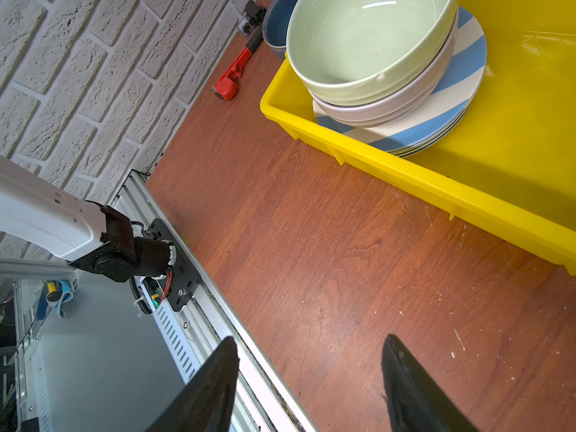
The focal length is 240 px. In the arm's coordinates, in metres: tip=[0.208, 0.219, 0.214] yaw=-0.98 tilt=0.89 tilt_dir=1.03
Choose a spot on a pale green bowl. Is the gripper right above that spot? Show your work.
Pale green bowl: pixel (362, 47)
Spot straight below the gripper: (393, 312)
Gap right in the image ≈ 0.009 m (measured parallel to the ground, though from here the point appears left of the landing spot)
Gap up in the image ≈ 0.260 m
Image right, in the arm's axes = (cos(yaw), sin(yaw)) = (cos(-0.98), sin(-0.98)) = (0.557, -0.830)
Image up, in the arm's axes = (-sin(yaw), cos(yaw)) = (0.830, 0.557)
Move = gap right · image right + gap up · image up = 0.009 · (0.557, -0.830) + 0.260 · (0.830, 0.557) = (0.221, 0.137) m
Target = tip + move = (0.208, 0.219) + (0.221, 0.137) = (0.429, 0.356) m
Distance to move = √(0.221² + 0.137²) = 0.260 m
Lined up (within 0.02 m)? 0.260 ≥ 0.02, so no
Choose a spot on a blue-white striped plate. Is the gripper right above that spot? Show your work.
Blue-white striped plate: pixel (403, 137)
Spot straight below the gripper: (393, 312)
Gap right in the image ≈ 0.035 m
Gap up in the image ≈ 0.175 m
Image right, in the arm's axes = (cos(yaw), sin(yaw)) = (cos(-0.98), sin(-0.98)) = (0.557, -0.830)
Image up, in the arm's axes = (-sin(yaw), cos(yaw)) = (0.830, 0.557)
Move = gap right · image right + gap up · image up = 0.035 · (0.557, -0.830) + 0.175 · (0.830, 0.557) = (0.165, 0.068) m
Target = tip + move = (0.208, 0.219) + (0.165, 0.068) = (0.373, 0.287) m
Distance to move = √(0.165² + 0.068²) = 0.178 m
Lined up (within 0.02 m)? 0.178 ≥ 0.02, so no
